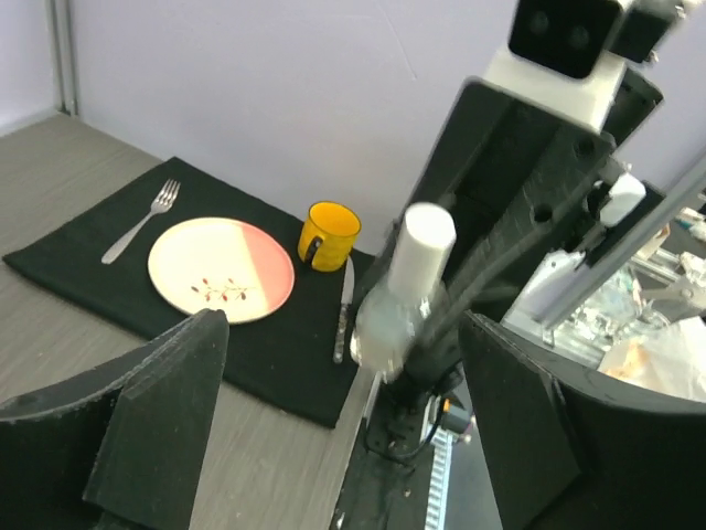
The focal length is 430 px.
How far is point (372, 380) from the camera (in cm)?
60.7
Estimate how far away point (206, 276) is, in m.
0.620
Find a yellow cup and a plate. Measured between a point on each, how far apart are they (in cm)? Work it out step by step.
Yellow cup: pixel (332, 226), depth ≈ 69.9 cm
Plate: pixel (210, 262), depth ≈ 64.3 cm
Difference across the image ≈ 18.8 cm
Depth difference = 69.9 − 64.3 = 5.6 cm
Straight-line distance = √(difference across the image² + depth difference²) = √(18.8² + 5.6²) = 19.6 cm
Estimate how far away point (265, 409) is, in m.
0.524
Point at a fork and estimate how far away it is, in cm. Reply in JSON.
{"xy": [168, 193], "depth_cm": 71.6}
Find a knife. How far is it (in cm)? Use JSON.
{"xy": [342, 325], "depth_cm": 64.4}
